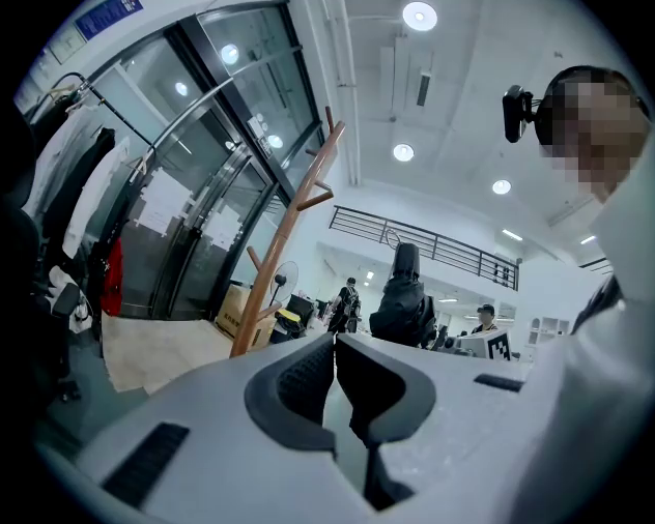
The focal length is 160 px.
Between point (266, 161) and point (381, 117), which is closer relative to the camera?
point (266, 161)

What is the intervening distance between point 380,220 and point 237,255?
11.705 feet

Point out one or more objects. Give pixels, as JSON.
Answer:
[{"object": "umbrella", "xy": [402, 297]}]

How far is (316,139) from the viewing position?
310.8 cm

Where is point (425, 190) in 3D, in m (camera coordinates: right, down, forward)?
(3.131, -2.309, 4.242)

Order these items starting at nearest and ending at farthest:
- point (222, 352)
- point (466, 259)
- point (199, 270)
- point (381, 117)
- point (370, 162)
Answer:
1. point (222, 352)
2. point (199, 270)
3. point (381, 117)
4. point (466, 259)
5. point (370, 162)

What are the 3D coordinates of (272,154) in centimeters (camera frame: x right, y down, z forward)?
(-83.6, -160.3, 199.6)

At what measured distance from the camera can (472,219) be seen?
364.0 centimetres

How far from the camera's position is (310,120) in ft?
8.579

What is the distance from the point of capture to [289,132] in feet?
7.533

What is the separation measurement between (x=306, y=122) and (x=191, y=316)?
12.959 feet

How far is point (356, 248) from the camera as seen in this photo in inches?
156.16

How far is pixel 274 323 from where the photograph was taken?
7.058ft

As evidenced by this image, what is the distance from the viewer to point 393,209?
4.124 meters

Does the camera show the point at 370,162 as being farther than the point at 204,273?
Yes

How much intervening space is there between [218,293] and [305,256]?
2.100 metres

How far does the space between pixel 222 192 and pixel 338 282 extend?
5172 mm

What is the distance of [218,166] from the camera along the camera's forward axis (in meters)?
1.426
